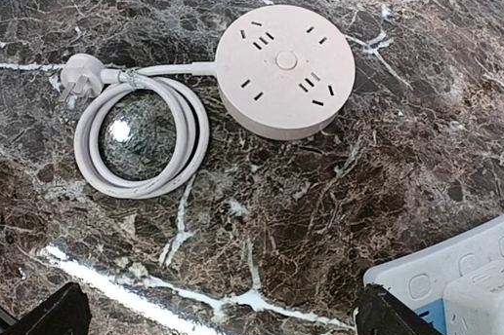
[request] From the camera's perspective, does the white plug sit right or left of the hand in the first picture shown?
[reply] Left.
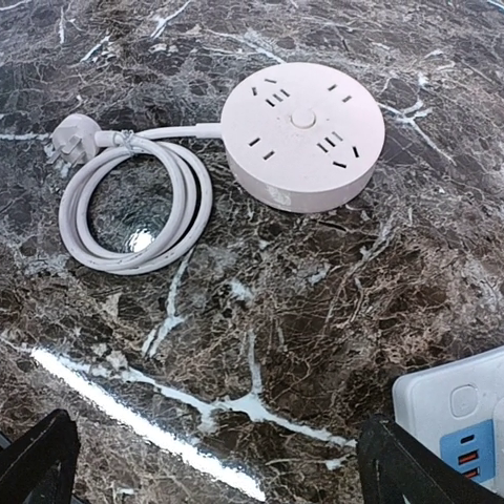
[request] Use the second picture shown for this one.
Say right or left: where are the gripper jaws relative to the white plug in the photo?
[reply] Right.
